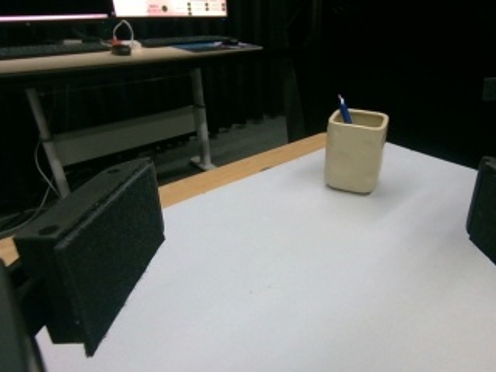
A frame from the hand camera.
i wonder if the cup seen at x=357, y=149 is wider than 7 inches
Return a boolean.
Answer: false
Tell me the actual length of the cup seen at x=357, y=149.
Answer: 5.0 inches
